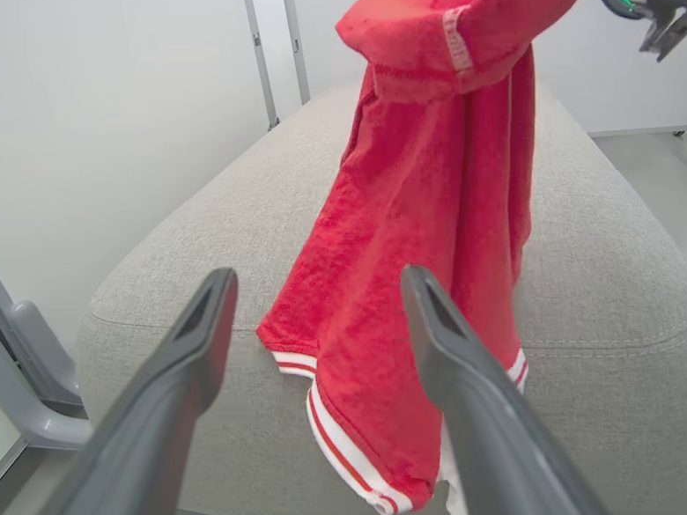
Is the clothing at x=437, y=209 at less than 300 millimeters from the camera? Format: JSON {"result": true}
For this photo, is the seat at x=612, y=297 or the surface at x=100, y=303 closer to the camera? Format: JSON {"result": "seat at x=612, y=297"}
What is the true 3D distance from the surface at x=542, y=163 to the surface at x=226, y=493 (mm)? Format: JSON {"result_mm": 451}
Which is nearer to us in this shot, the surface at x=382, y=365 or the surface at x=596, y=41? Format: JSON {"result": "surface at x=382, y=365"}
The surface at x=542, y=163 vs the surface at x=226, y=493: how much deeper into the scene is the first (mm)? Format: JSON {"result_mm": 59}
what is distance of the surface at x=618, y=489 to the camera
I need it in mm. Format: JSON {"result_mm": 274}
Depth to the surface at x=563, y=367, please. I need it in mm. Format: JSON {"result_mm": 268}
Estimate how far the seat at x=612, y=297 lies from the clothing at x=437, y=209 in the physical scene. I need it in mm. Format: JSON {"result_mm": 170}
